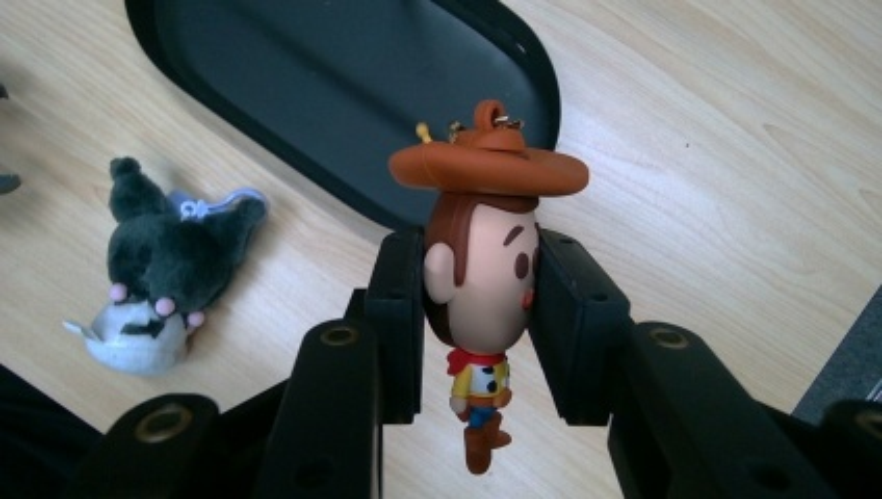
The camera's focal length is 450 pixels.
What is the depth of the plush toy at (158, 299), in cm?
27.3
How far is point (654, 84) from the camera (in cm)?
29.9
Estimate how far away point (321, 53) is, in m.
0.30
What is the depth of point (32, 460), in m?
0.32
